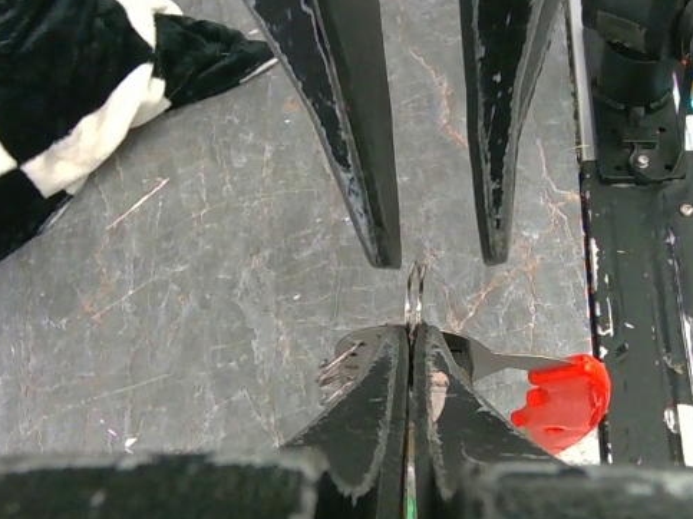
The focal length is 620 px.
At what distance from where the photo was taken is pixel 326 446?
8.2cm

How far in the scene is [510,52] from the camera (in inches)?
3.96

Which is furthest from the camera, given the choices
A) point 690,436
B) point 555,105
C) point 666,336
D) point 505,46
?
point 555,105

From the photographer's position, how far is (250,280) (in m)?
0.515

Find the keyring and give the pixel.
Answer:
(415, 291)

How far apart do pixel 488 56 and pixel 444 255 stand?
391mm

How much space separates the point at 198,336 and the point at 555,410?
36.3cm

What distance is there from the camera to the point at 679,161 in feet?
1.543

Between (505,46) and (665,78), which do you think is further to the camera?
(665,78)

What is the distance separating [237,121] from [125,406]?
0.282m

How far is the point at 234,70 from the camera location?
633mm

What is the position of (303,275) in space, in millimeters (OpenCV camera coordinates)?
(-33, 13, 507)

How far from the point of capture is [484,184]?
0.116 m

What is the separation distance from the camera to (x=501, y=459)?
0.243 ft

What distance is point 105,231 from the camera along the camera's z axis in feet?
1.885

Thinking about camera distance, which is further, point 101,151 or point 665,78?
point 101,151

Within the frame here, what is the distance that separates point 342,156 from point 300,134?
1.579ft

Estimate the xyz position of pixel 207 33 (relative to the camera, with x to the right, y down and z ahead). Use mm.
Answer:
(-139, -229, 648)

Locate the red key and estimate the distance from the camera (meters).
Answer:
[563,399], 0.179 meters
